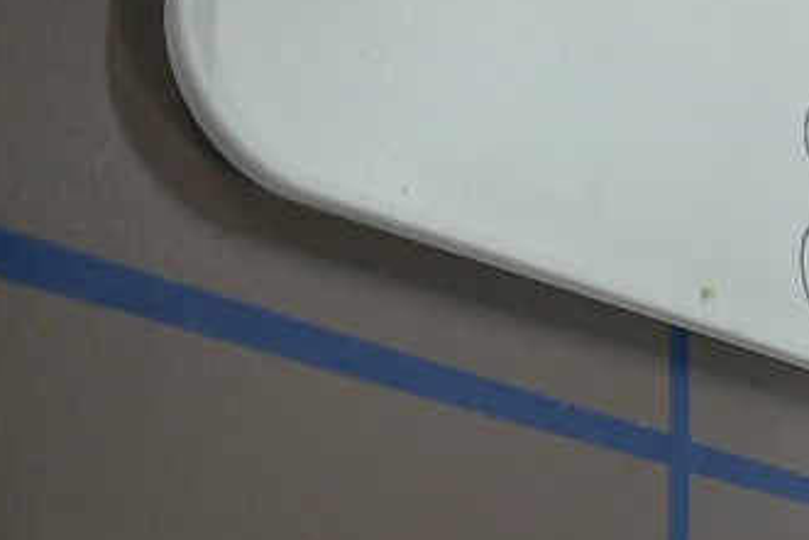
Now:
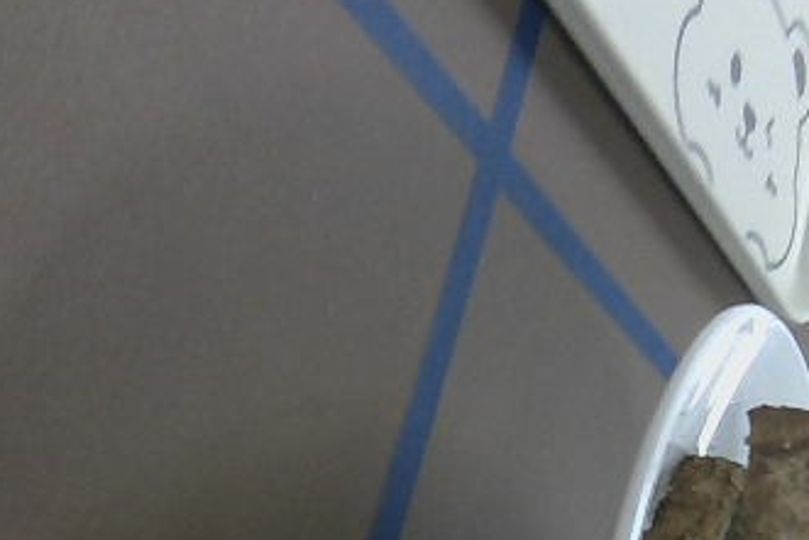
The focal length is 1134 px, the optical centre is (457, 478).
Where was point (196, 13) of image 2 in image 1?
[467, 503]
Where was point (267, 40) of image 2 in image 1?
[511, 488]
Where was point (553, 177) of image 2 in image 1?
[727, 435]
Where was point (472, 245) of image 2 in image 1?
[680, 525]
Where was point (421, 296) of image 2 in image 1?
out of view
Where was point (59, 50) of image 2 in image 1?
out of view
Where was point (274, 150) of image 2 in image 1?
out of view
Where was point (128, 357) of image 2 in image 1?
out of view
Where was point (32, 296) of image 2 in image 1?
out of view
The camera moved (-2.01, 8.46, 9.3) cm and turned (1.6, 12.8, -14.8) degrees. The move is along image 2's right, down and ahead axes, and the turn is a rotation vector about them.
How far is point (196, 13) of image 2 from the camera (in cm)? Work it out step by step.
In image 1: (467, 503)
Lens distortion: small
With the camera's turn undone = (467, 503) rotated by (-1.6, -12.8, 14.8) degrees = (201, 504)
Disparity in y = 504 - 13 = 491 px
Pixels from centre = 504 - 478 = 26 px
Depth = (focal length * move down - pixels from centre * move ahead) / disparity = (1134 * 8.46 - 26 * 9.3) / 491 = (9593.64 - 241.8) / 491 = 9351.84 / 491 = 19.0 cm
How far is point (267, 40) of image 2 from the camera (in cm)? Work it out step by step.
In image 1: (511, 488)
Lens distortion: small
With the camera's turn undone = (511, 488) rotated by (-1.6, -12.8, 14.8) degrees = (250, 501)
Disparity in y = 501 - 40 = 461 px
Pixels from centre = 501 - 478 = 23 px
Depth = (focal length * move down - pixels from centre * move ahead) / disparity = (1134 * 8.46 - 23 * 9.3) / 461 = (9593.64 - 213.9) / 461 = 9379.74 / 461 = 20.3 cm
